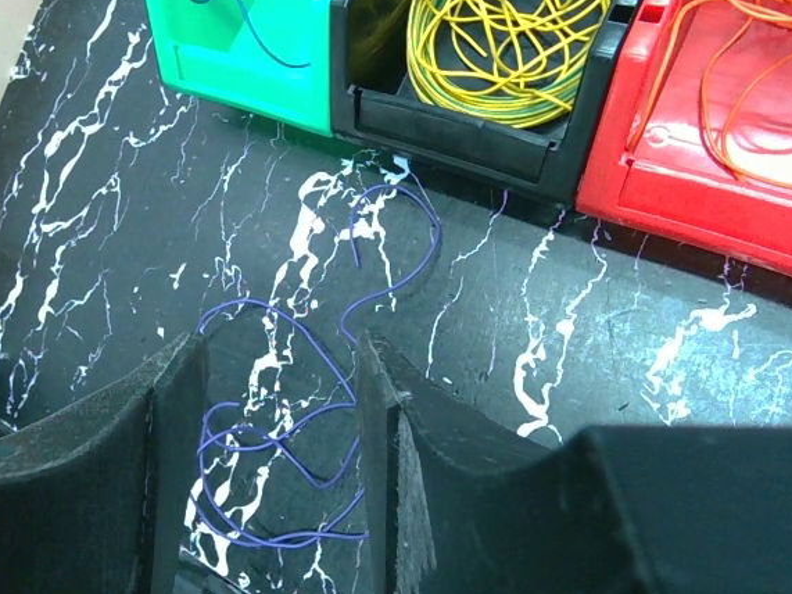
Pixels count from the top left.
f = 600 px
Input: From the camera's view, to reach the green plastic bin at (215, 65), which way must the black bin at (530, 160) travel horizontally?
1) right
2) left
Output: 2
Input: Image-space vertical direction needed to move the green plastic bin at (215, 65) onto the black bin at (530, 160): up or down?
1) up
2) down
Output: 2
Input: Would the fingertips overshoot the level of the black bin at (530, 160) were the gripper moved 5.3 centimetres forward along its axis?
1) No
2) Yes
Output: 1
